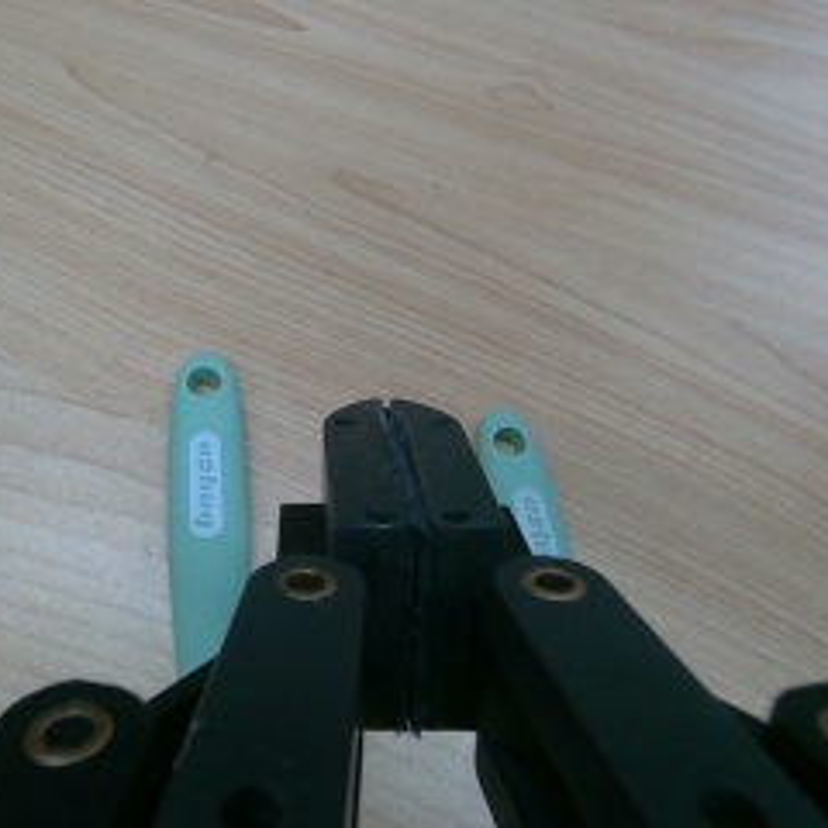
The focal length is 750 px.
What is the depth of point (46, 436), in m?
0.175
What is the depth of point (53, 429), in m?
0.175
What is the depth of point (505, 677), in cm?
6.9
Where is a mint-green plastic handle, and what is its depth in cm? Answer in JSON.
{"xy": [208, 557], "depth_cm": 15.7}
